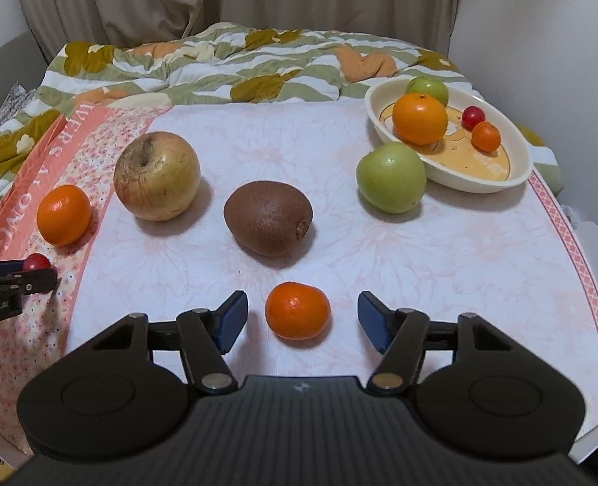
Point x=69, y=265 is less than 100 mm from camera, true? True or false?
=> False.
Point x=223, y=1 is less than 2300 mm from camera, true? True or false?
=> True.
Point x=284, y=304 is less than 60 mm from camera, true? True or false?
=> False.
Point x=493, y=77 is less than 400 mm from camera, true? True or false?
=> False.
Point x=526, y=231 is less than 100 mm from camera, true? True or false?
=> False.
